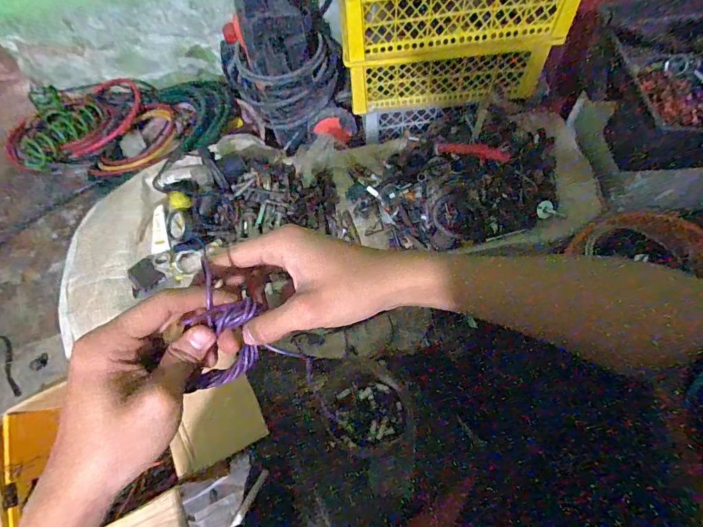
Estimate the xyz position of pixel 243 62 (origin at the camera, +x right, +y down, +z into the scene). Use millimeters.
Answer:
(-242, -453, 899)

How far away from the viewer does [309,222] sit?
2.496 feet

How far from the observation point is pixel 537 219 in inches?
28.89

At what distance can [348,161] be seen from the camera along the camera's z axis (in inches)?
32.47

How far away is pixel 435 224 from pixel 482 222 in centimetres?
8.4

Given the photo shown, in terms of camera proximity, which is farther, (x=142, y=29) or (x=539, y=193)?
(x=142, y=29)

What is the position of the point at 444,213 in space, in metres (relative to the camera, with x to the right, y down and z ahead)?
(0.174, -0.093, 0.725)

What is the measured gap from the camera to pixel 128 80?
44.42 inches

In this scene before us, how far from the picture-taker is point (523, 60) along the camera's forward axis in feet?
2.728

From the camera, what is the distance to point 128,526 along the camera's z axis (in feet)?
1.675

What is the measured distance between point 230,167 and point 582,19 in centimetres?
97.7

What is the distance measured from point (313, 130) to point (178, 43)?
473 mm

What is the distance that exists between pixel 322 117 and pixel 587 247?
2.118 ft

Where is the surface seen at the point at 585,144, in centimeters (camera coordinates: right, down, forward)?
(48.6, -24.5, 79.7)

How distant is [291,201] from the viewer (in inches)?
30.79

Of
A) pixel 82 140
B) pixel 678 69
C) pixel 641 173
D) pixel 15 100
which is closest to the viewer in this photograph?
pixel 678 69

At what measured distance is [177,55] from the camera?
1096mm

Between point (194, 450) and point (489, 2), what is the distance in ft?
2.928

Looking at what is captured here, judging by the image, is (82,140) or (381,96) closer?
(381,96)

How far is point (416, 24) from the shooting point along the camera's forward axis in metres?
0.742

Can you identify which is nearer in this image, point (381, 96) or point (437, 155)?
point (437, 155)

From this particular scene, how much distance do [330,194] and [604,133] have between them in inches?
21.44

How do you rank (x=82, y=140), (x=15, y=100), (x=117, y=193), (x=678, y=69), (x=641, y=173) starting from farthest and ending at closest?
(x=15, y=100) > (x=82, y=140) > (x=117, y=193) > (x=641, y=173) > (x=678, y=69)
